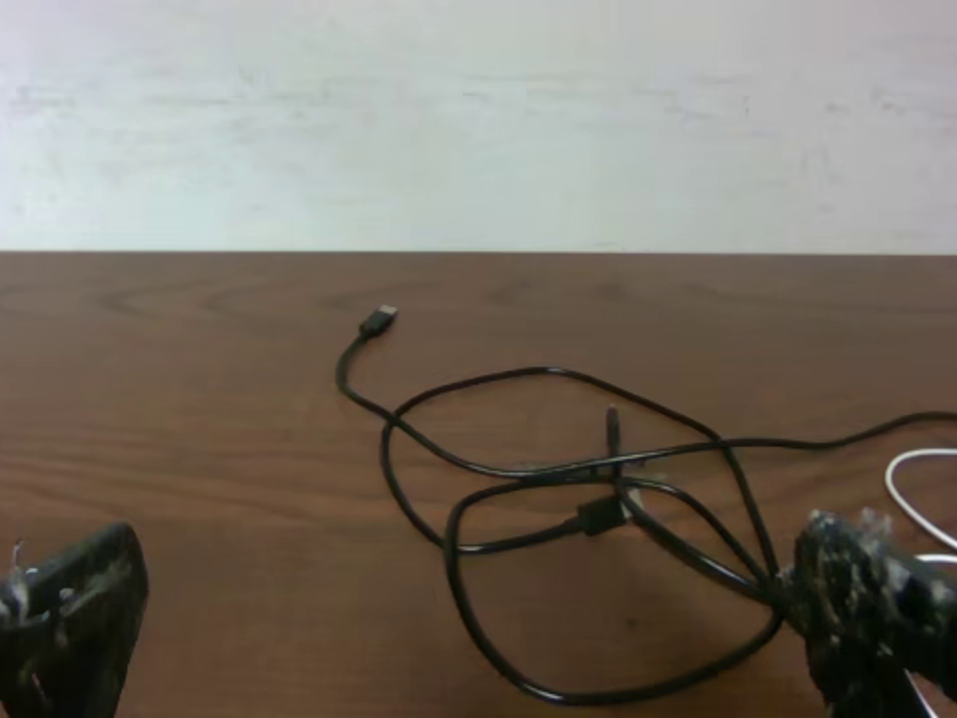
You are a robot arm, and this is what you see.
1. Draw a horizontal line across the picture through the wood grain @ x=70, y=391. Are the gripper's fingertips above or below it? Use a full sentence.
In the picture, the gripper's fingertips are below the wood grain @ x=70, y=391.
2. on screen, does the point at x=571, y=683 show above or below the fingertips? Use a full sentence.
The point at x=571, y=683 appears below the fingertips in the image.
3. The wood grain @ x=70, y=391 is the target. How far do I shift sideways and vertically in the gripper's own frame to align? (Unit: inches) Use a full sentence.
The alignment correction needed for the wood grain @ x=70, y=391 in gripper coordinates is 10.2 inches to the left and 5.1 inches down.
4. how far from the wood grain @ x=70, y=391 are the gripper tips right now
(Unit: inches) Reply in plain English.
Straight-line range from the fingertips to the wood grain @ x=70, y=391: 16.6 inches.
